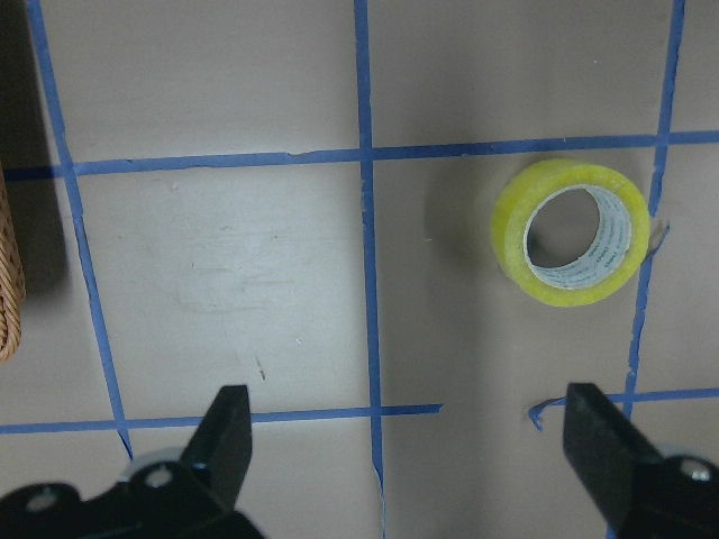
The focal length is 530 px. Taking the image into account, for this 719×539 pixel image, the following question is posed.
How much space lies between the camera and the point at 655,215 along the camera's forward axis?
0.45 meters

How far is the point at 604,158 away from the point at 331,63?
0.23 metres

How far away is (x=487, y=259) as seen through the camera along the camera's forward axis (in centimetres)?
45.4

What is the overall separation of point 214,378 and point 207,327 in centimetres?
5.1

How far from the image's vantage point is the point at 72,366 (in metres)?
0.47

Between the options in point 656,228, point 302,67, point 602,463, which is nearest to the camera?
point 602,463

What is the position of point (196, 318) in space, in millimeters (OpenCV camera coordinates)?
(-151, 44, 460)

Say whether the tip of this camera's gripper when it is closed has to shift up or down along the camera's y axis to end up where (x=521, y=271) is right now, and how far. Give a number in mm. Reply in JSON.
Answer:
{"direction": "up", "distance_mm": 36}

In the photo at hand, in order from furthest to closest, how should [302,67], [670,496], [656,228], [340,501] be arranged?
1. [340,501]
2. [656,228]
3. [302,67]
4. [670,496]

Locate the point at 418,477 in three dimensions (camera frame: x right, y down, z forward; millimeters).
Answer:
(49, 207, 517)

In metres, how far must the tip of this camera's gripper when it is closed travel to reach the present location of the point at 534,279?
0.28

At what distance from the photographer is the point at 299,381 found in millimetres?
481

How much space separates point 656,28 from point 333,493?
49.5 cm

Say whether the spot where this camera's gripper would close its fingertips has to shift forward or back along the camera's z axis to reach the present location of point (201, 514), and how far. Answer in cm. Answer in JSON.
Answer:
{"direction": "back", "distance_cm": 7.6}

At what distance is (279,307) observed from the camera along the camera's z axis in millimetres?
459

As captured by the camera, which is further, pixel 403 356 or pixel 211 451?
pixel 403 356

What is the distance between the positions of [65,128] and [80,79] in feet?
0.13

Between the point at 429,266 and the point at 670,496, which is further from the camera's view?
the point at 429,266

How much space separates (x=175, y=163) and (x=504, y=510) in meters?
0.46

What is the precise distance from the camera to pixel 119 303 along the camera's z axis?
45.4 cm

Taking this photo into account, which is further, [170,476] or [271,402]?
[271,402]

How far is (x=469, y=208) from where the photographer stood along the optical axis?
43.9 centimetres

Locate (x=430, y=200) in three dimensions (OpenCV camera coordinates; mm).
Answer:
(52, -56, 435)

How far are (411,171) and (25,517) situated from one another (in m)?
0.37

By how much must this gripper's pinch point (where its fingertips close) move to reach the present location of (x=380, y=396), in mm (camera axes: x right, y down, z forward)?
(-1, 82, 330)

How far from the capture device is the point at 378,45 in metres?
0.40

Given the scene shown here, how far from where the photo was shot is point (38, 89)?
40.0cm
